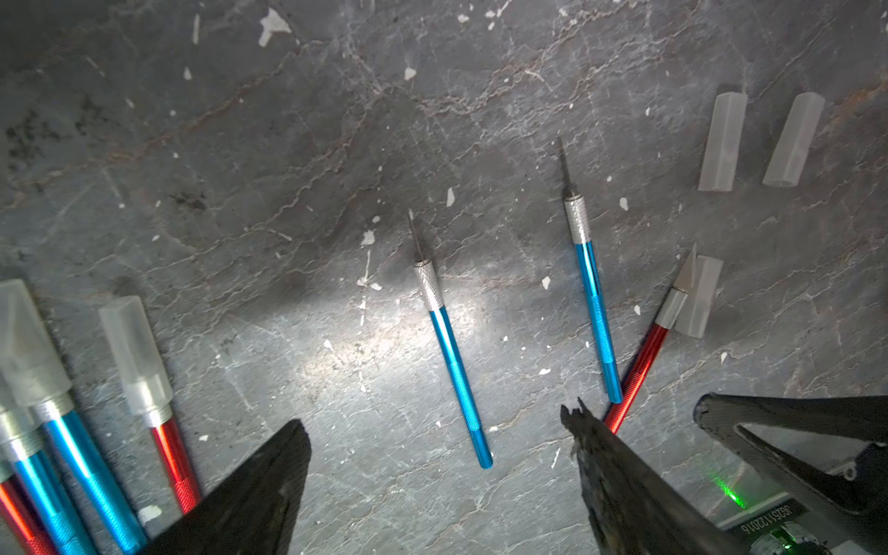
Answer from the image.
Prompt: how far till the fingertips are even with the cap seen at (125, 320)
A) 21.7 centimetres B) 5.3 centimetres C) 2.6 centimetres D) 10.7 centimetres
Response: C) 2.6 centimetres

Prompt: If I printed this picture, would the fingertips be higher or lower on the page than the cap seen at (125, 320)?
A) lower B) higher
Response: A) lower

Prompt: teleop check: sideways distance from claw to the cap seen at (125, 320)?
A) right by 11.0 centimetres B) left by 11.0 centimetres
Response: B) left by 11.0 centimetres

